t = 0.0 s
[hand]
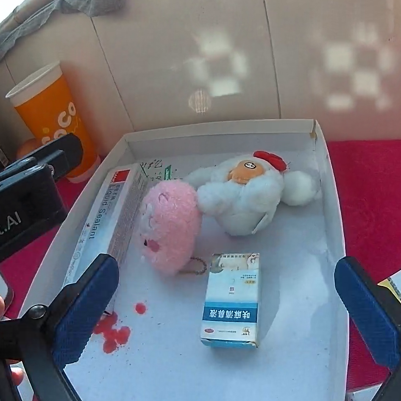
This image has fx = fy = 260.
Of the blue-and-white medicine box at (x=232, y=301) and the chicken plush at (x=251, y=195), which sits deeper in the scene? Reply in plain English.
The chicken plush is farther.
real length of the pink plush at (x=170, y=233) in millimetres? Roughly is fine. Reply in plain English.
74 millimeters end to end.
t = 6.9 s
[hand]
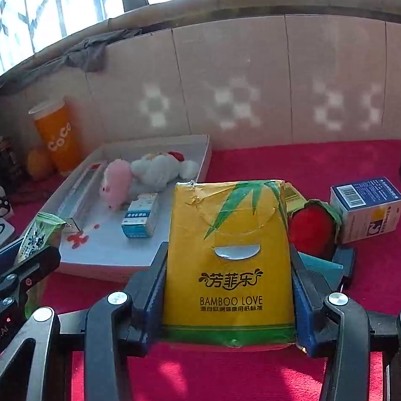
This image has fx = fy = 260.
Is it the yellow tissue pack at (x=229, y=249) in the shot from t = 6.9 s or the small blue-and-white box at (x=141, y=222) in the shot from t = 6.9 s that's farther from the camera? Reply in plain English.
It would be the small blue-and-white box.
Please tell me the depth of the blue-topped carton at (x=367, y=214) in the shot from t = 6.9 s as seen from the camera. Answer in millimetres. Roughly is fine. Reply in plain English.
Maybe 258 millimeters.
